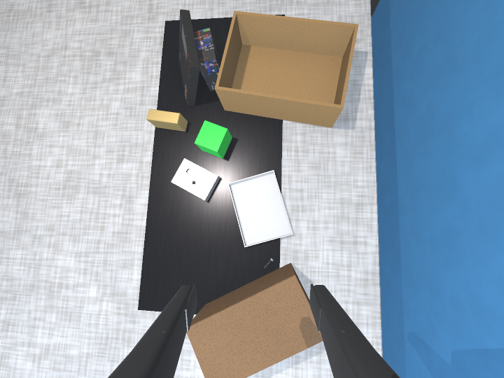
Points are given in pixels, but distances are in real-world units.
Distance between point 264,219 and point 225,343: 0.181 metres
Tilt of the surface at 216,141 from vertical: 89°
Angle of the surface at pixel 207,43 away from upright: 90°
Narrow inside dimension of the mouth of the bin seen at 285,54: 0.124 metres
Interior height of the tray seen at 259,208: 0.008 metres
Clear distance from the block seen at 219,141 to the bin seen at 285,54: 0.042 metres
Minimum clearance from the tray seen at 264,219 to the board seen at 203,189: 0.019 metres
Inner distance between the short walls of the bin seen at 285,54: 0.182 metres
